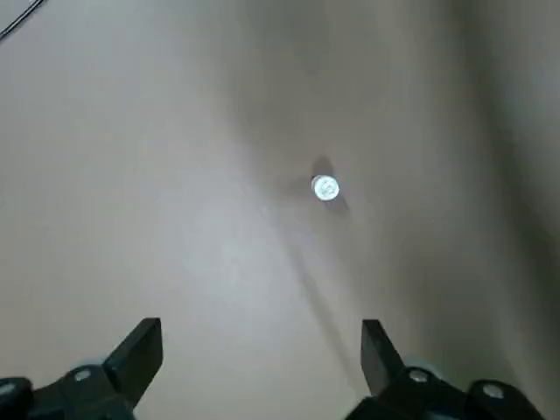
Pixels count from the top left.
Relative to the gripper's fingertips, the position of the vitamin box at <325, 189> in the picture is higher.
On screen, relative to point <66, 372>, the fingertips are higher.
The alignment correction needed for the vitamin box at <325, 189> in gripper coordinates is 6.3 cm to the right and 4.5 cm up.
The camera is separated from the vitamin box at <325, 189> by 47.4 cm.
